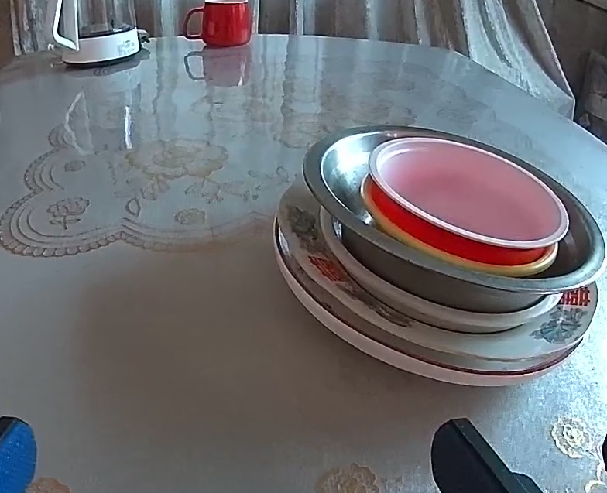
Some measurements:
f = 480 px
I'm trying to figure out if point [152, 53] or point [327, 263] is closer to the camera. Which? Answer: Point [327, 263]
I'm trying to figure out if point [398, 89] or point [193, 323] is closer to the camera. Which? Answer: Point [193, 323]
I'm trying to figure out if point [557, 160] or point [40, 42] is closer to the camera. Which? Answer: Point [557, 160]
